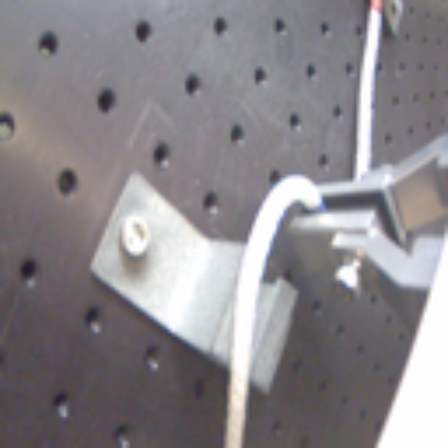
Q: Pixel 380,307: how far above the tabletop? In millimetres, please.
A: around 0 mm
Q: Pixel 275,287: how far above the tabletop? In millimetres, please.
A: around 25 mm
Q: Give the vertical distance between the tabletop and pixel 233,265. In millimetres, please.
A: around 23 mm
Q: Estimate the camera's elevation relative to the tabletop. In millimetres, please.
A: around 117 mm
